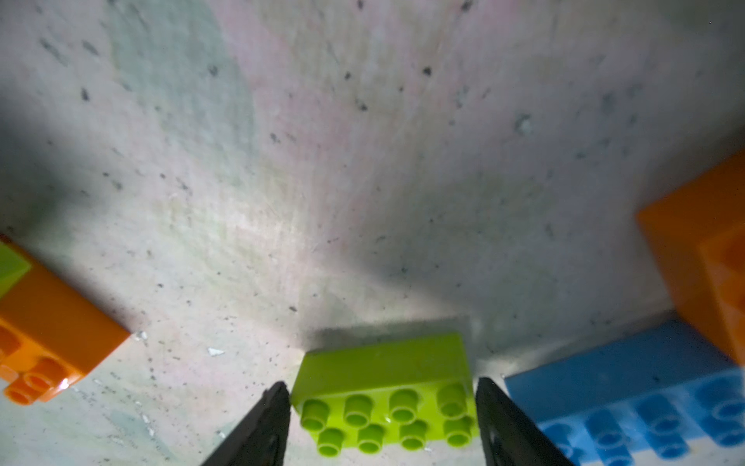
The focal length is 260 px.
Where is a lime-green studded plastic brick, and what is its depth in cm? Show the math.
Location: (384, 393)
Opposite edges: (296, 410), (472, 388)
Apparent size = sqrt((472 - 296)^2 + (410 - 388)^2) = 177 px
True size: about 6.3 cm
Depth = focal length * true size / apparent size = 260 * 6.3 / 177 = 9.3 cm
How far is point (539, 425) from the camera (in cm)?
9.2
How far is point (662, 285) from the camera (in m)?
0.09
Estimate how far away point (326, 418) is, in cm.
9.4
